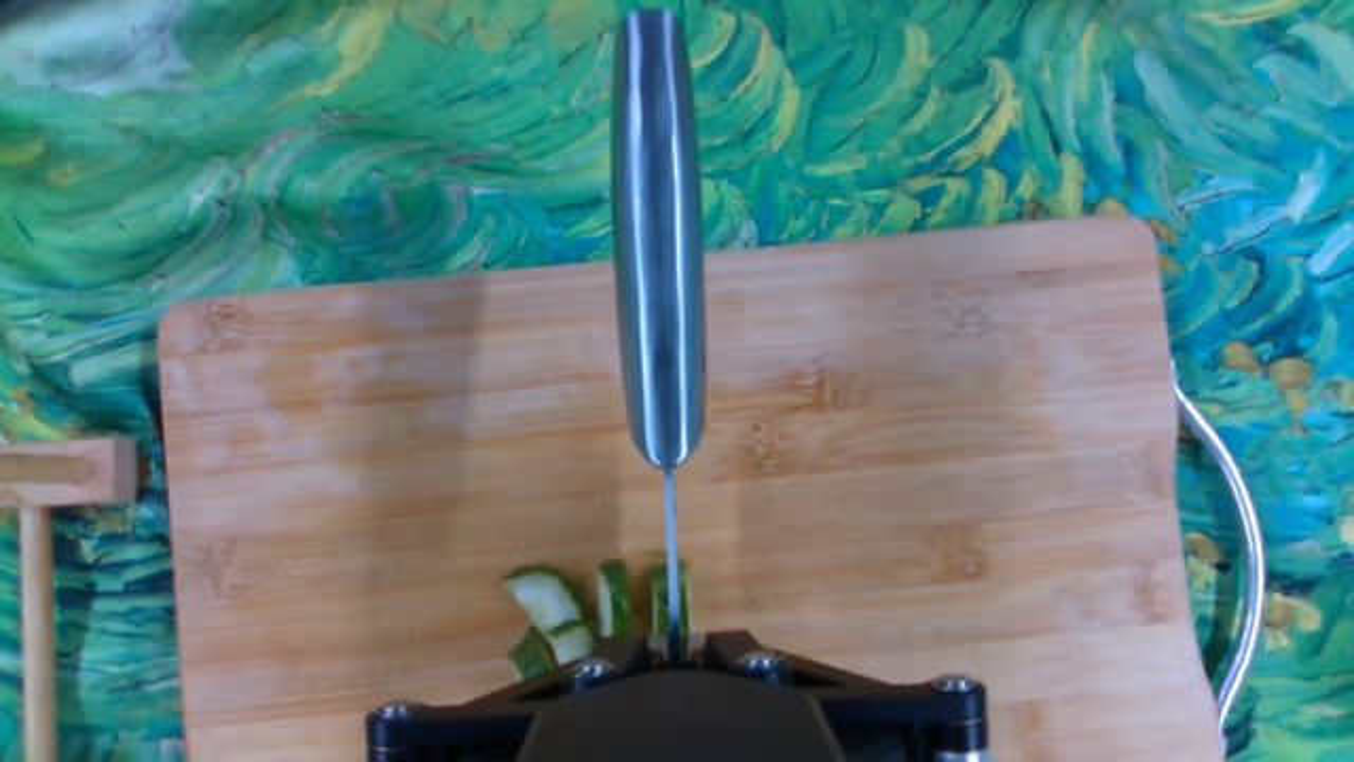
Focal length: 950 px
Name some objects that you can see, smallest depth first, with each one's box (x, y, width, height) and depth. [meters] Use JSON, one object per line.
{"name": "green cucumber piece", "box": [546, 622, 48, 43], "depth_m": 0.309}
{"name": "wooden tool", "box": [0, 438, 138, 324], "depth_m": 0.313}
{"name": "green cucumber piece", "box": [508, 627, 46, 55], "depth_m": 0.315}
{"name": "green cucumber piece", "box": [599, 559, 34, 78], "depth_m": 0.317}
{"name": "green cucumber piece", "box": [504, 567, 80, 68], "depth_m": 0.320}
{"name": "green cucumber piece", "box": [649, 561, 41, 74], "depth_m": 0.320}
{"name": "wooden cutting board", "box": [161, 218, 1060, 544], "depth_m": 0.330}

